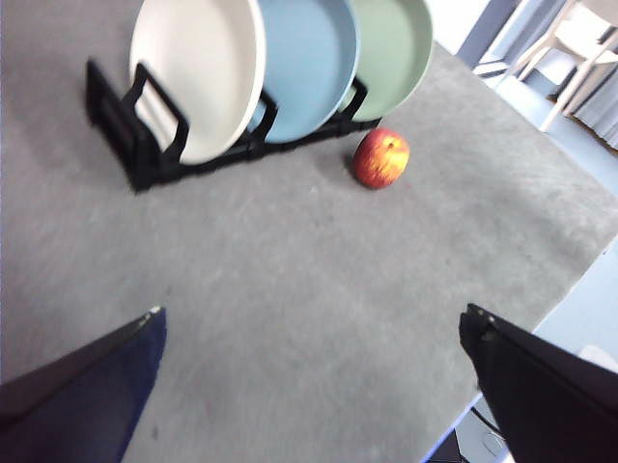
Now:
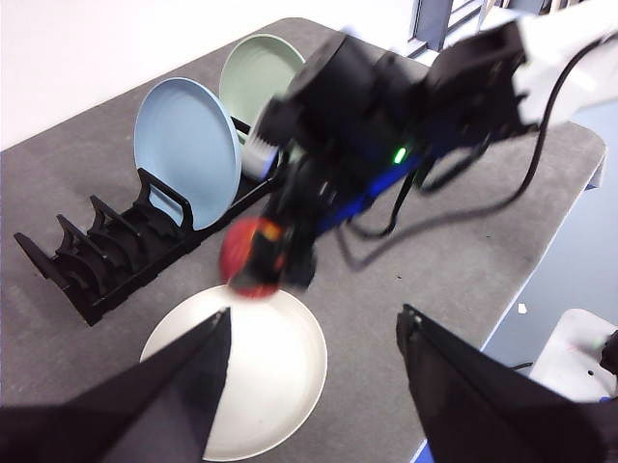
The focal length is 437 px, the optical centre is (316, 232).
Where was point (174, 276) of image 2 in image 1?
[230, 178]
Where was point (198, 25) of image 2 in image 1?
out of view
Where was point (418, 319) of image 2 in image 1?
on the gripper
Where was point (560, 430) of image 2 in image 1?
on the gripper
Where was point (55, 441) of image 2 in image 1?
on the gripper
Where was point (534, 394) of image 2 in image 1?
on the gripper
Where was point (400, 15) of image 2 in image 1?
[451, 39]
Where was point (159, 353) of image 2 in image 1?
on the gripper
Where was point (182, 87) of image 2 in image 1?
out of view
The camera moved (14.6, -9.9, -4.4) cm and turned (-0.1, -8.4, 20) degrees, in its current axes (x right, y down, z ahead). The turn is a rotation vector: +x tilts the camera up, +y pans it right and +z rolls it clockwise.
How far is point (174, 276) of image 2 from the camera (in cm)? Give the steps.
Same point in image 1: (230, 178)
Lens distortion: small
Without the rotation = (230, 178) rotated by (0.1, 8.4, -20) degrees = (281, 199)
Parallax in x = 281 − 174 = 107 px
Pixels from centre = 281 − 316 = -35 px
Depth = (focal length × move right − pixels from centre × move ahead) / parallax = (437 × 14.6 − (-35) × (-4.4)) / 107 = (6380.2 − 154) / 107 = 6226.2 / 107 = 58.2 cm
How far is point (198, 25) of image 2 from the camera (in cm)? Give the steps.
Same point in image 1: out of view, so can't triangulate
Estimated depth ≈ 94.2 cm
